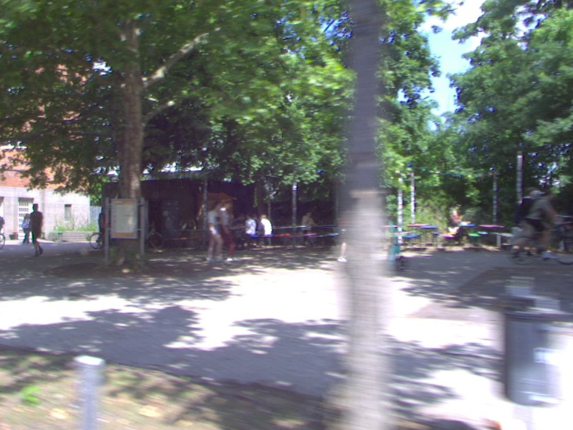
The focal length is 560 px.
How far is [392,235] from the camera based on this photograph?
2.69 meters

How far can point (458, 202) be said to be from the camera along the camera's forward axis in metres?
26.1

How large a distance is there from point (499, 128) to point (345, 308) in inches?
730

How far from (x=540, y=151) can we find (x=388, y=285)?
75.3 ft

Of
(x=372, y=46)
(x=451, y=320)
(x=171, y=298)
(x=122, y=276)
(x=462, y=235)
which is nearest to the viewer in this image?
(x=372, y=46)

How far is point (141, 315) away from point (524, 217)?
10687 millimetres

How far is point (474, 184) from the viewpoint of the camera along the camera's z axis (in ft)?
83.7

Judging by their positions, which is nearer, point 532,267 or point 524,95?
point 532,267

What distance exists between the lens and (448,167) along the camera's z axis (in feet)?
90.9

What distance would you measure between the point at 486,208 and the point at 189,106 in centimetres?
1345

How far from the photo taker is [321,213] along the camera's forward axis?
27129mm

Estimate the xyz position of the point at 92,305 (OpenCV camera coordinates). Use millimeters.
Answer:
(-2878, 1285, 8072)

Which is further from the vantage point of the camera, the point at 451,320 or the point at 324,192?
the point at 324,192

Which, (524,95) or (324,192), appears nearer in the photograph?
(524,95)

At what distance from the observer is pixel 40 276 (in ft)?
39.1

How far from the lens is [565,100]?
796 inches

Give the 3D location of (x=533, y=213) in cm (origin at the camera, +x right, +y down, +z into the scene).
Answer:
(604, -4, 1405)

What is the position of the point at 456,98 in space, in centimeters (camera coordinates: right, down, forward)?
(940, -625, 3157)

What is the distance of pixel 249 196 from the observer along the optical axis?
27.8 metres

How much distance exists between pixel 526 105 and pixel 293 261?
11.5 m

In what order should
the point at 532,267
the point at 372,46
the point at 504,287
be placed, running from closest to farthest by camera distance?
1. the point at 372,46
2. the point at 504,287
3. the point at 532,267

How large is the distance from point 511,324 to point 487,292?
296 cm

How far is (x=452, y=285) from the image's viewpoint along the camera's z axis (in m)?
10.4
